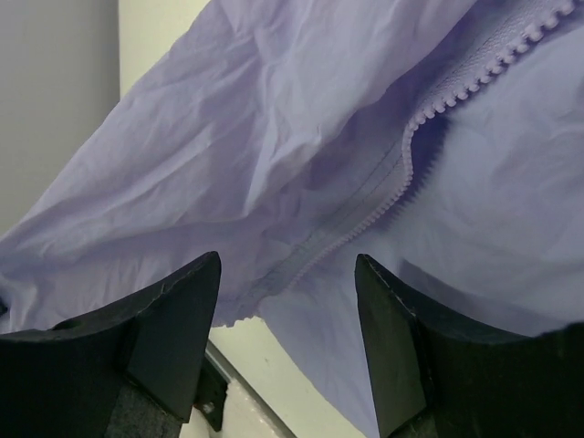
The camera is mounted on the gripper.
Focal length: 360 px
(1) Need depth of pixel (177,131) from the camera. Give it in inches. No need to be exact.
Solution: 5
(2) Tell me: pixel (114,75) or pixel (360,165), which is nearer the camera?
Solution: pixel (360,165)
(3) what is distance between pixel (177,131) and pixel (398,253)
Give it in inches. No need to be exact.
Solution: 4
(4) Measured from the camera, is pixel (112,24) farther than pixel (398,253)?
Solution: Yes.
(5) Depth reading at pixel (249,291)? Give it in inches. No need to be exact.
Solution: 7
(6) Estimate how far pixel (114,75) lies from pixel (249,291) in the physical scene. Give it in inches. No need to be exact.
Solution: 21
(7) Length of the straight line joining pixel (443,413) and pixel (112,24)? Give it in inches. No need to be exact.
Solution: 25
